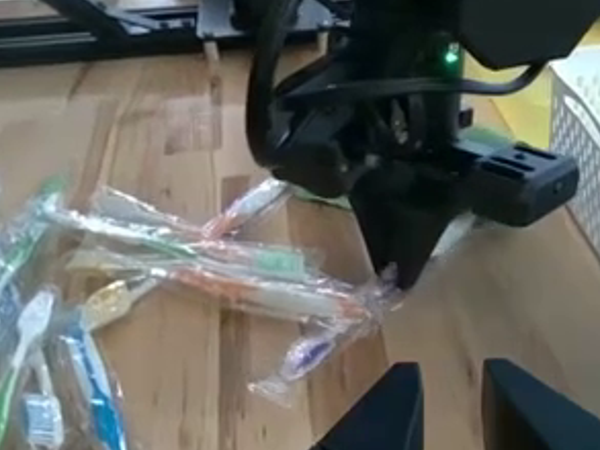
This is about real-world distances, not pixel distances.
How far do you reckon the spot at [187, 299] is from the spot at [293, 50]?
336 millimetres.
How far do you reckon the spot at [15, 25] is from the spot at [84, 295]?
401 millimetres.
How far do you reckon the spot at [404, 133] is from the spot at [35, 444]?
221 millimetres.
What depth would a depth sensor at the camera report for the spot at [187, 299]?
395 millimetres.
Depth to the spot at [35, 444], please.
314 millimetres.
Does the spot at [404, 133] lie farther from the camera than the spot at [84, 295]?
No.
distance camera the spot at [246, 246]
417 millimetres.
